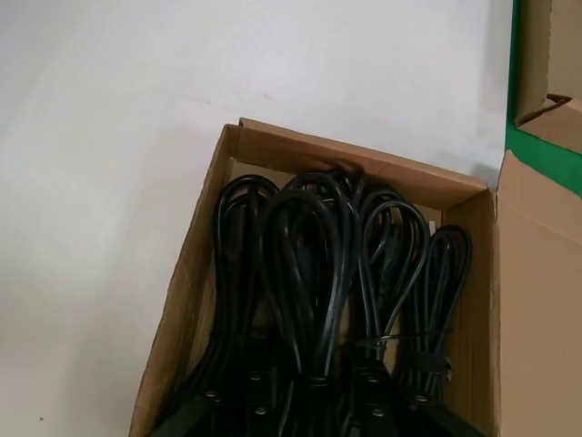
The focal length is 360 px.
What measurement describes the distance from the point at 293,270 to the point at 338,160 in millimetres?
89

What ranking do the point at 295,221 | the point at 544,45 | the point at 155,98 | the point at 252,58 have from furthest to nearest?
1. the point at 544,45
2. the point at 252,58
3. the point at 155,98
4. the point at 295,221

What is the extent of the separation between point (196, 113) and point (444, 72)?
230mm

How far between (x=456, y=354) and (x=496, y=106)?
0.236m

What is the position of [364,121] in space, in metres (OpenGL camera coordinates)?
(0.059, 0.082, -0.293)

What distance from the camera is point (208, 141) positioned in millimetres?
256

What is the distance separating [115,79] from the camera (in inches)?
9.80

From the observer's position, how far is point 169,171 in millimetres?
244

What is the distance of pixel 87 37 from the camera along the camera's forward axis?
25.1 centimetres

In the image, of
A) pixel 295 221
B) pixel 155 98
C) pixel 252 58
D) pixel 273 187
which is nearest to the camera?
pixel 295 221

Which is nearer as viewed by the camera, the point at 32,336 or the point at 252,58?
the point at 32,336

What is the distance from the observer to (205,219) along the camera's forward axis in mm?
206

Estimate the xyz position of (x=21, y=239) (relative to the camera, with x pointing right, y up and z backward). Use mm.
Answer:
(-163, -11, -211)

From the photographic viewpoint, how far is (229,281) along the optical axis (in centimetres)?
20.9

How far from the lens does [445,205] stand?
10.86 inches

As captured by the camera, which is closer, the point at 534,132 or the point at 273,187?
the point at 273,187

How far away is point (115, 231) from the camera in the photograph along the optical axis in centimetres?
22.6

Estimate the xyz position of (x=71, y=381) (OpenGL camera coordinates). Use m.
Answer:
(-0.126, -0.091, -0.201)

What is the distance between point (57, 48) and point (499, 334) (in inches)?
13.79

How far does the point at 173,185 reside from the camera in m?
0.242

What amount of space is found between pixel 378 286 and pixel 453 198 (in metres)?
0.093

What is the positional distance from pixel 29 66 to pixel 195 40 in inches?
4.48
